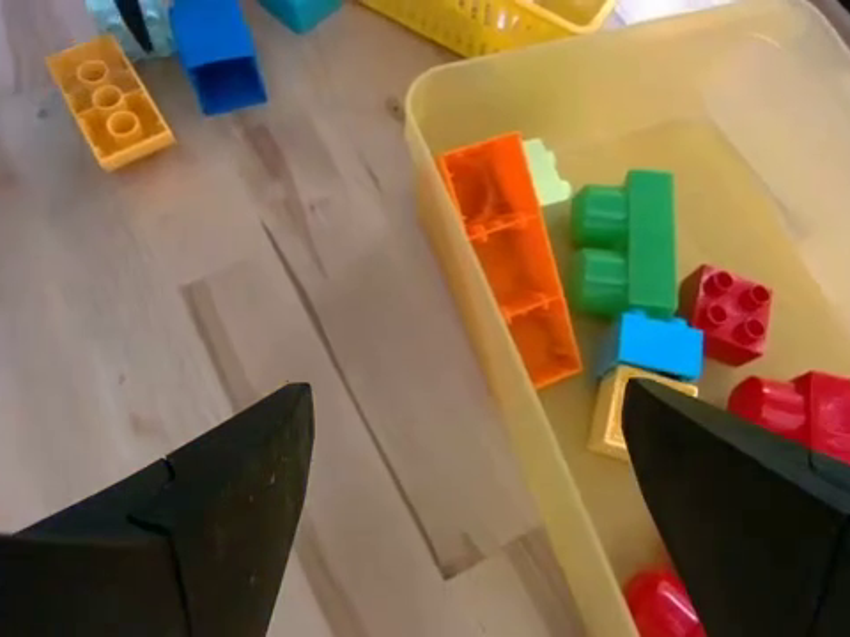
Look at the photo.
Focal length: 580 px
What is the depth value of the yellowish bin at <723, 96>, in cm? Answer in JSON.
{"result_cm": 28.7}
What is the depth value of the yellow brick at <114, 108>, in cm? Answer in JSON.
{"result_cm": 24.7}
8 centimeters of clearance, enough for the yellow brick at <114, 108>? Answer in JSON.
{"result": true}
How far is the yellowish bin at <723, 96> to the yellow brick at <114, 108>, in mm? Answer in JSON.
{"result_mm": 287}
